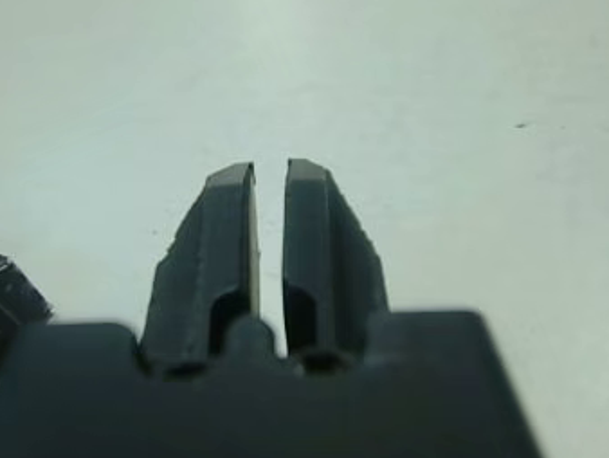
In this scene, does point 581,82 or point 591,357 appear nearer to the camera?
point 591,357

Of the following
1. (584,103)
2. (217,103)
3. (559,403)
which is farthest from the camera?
(217,103)

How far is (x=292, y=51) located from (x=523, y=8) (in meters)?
0.111

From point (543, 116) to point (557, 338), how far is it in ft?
0.301

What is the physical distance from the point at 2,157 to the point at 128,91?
0.242 ft

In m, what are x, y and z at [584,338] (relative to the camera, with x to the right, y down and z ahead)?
(0.067, 0.026, 0.135)

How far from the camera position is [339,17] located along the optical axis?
0.288 metres

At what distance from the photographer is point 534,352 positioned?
136mm

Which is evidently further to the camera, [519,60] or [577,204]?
[519,60]

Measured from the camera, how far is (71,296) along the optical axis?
0.182m

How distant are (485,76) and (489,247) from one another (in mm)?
93

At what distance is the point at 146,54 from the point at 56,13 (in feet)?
0.524

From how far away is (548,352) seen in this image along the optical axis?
135 mm

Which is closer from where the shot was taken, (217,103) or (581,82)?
(581,82)

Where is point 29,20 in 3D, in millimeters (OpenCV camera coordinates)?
(-225, -171, 415)

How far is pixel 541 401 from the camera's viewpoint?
127 mm

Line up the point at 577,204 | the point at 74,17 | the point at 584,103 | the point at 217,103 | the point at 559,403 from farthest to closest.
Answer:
the point at 74,17
the point at 217,103
the point at 584,103
the point at 577,204
the point at 559,403

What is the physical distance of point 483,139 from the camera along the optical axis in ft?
0.634

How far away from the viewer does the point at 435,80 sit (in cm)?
22.6

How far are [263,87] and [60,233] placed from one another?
0.377 ft

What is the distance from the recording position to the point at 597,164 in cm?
17.3

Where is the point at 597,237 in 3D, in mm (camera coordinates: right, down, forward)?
(81, 2, 155)

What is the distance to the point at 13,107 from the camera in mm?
305
